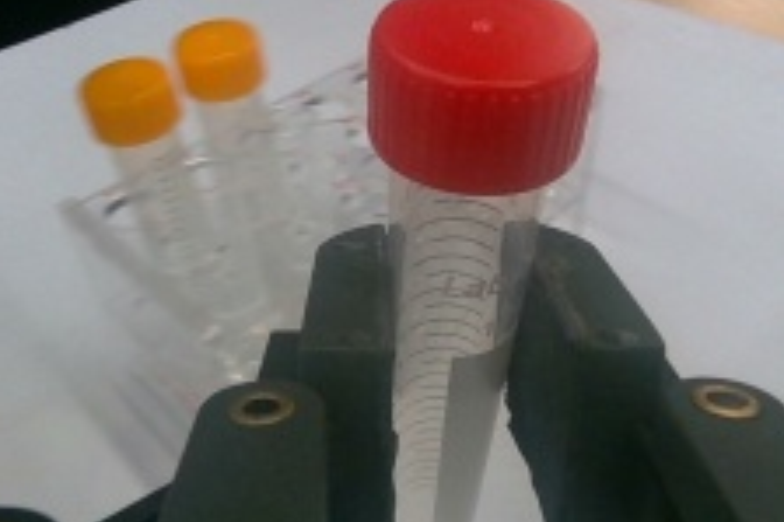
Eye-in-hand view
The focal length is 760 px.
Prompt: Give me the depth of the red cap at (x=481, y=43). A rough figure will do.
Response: about 6 cm

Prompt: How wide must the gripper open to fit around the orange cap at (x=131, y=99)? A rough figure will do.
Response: about 2 cm

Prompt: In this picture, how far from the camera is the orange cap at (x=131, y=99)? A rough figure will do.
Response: about 16 cm

